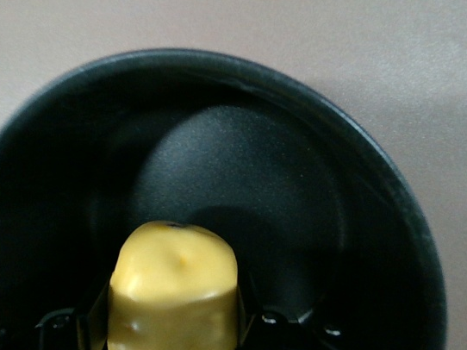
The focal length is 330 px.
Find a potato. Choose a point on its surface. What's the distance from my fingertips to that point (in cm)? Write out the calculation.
Where the fingertips would meet: pixel (174, 287), depth ≈ 16.4 cm
Potato: pixel (172, 308), depth ≈ 13.2 cm
Ahead = object depth - fingertip depth = 13.2 - 16.4 = -3.2 cm
Right of the fingertips ≈ 0.2 cm
Down from the fingertips ≈ -0.3 cm
Total distance = sqrt(ahead^2 + right^2 + down^2) = sqrt((-3.2)^2 + 0.2^2 + (-0.3)^2) = 3.2 cm
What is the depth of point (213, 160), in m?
0.189
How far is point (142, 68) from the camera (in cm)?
10.0
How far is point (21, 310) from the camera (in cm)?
15.2
